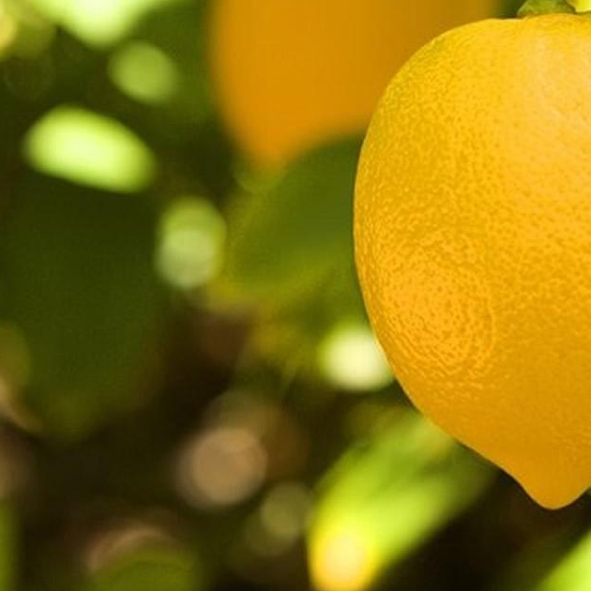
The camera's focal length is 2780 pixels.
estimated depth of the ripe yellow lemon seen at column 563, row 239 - 437 millimeters
